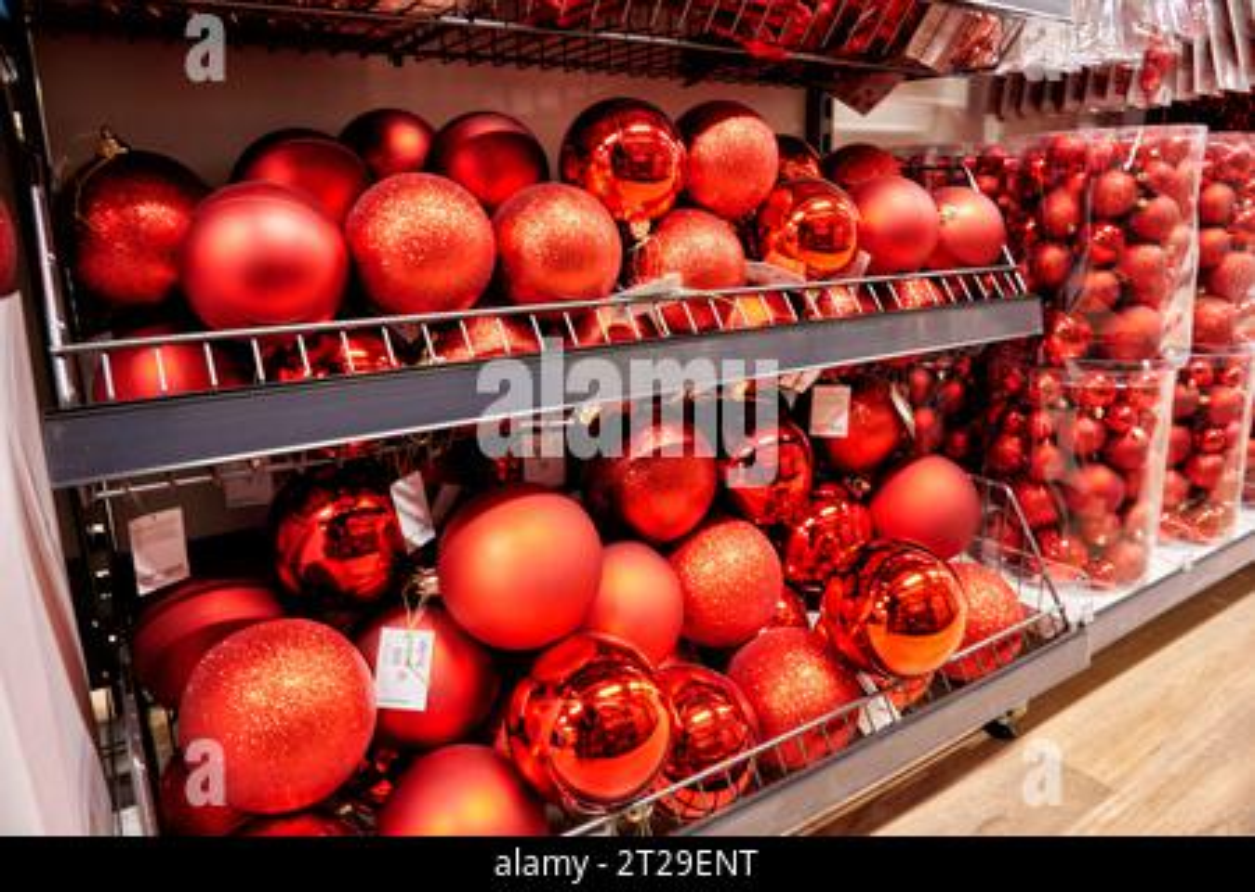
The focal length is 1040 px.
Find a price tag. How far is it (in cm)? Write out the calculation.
Pixel: (160, 550)
Endpoints: (154, 589), (160, 511)
Size in pixels = √((160 − 154)² + (589 − 511)²) = 78 px
True size ≈ 6.6 cm
Depth = focal length × true size ÷ size in pixels = 1040 × 6.6 ÷ 78 = 88.0 cm
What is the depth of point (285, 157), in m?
0.874
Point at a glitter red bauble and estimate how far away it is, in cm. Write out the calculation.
Pixel: (280, 712)
Endpoints: (241, 809), (319, 625)
Size in pixels = √((319 − 241)² + (809 − 625)²) = 200 px
True size ≈ 14.7 cm
Depth = focal length × true size ÷ size in pixels = 1040 × 14.7 ÷ 200 = 76.4 cm
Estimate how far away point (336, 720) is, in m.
0.777
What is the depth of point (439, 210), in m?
0.822
